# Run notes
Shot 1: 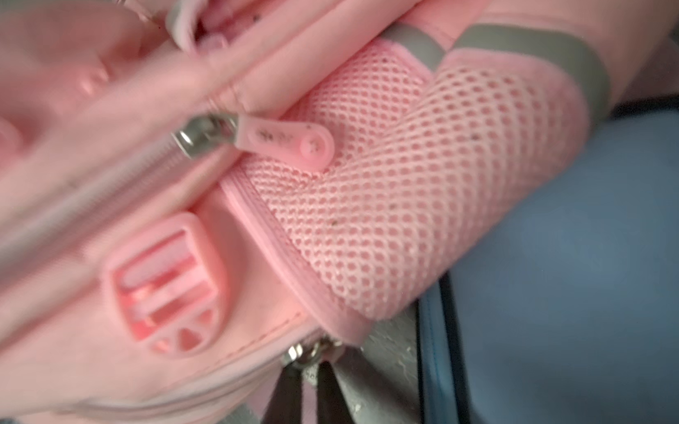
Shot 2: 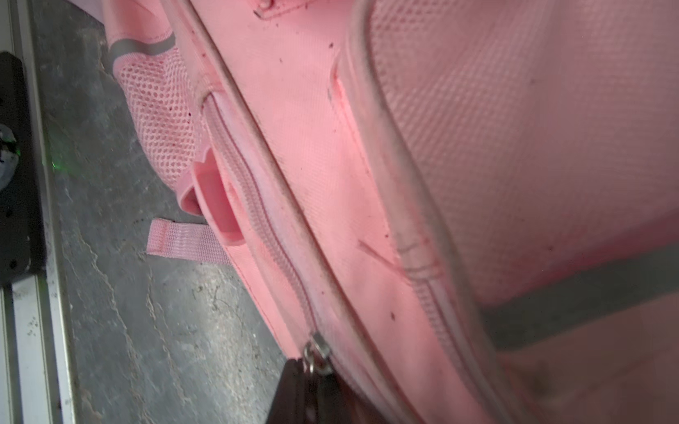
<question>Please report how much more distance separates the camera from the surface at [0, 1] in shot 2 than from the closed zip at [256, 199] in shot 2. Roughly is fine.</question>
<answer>16 centimeters.</answer>
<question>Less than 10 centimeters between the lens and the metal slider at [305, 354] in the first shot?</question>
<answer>Yes.</answer>
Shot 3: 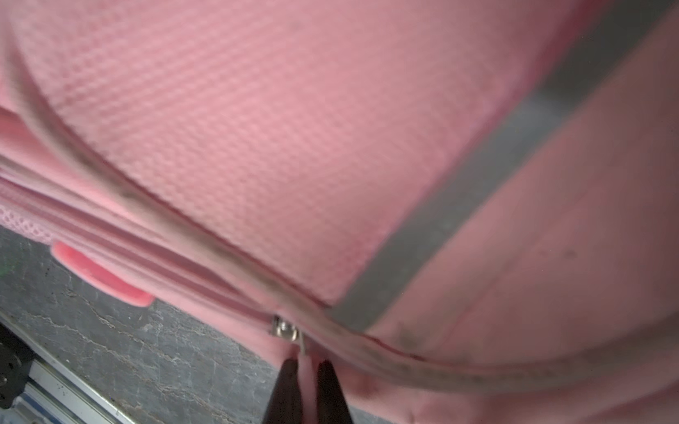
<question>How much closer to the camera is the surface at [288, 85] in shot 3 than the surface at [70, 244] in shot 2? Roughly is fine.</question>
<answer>15 centimeters.</answer>
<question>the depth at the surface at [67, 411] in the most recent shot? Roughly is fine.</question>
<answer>23 centimeters.</answer>
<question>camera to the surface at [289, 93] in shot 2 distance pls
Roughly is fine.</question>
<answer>8 centimeters.</answer>
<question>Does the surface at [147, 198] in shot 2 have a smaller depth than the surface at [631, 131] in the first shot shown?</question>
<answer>No.</answer>
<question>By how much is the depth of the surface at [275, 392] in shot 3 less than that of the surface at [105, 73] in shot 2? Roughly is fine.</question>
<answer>16 centimeters.</answer>
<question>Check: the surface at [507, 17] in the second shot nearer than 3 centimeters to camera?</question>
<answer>No.</answer>
